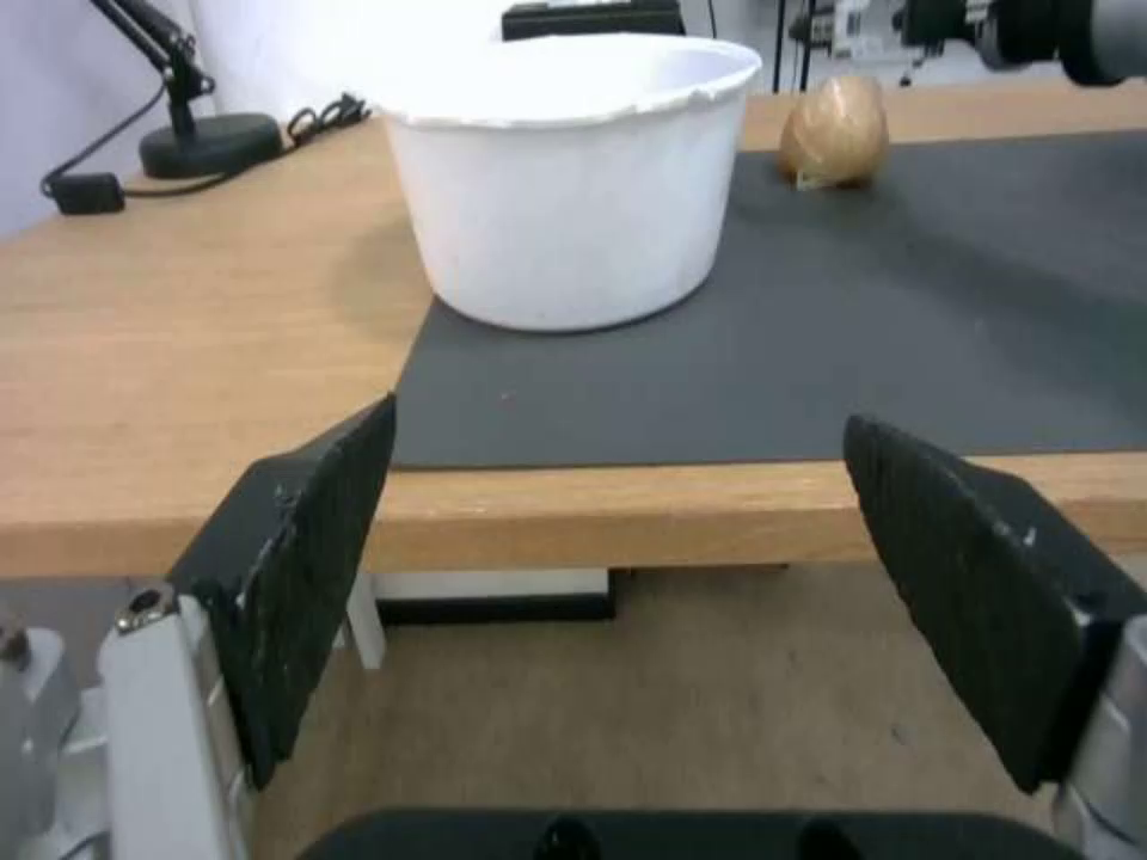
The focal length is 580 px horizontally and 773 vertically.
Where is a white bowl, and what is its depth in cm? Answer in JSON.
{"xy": [560, 178], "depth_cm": 27.6}
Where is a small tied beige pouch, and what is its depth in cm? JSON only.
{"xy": [836, 130], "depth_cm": 44.8}
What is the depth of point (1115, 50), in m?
0.283
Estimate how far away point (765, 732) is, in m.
1.019
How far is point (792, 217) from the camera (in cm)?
44.0
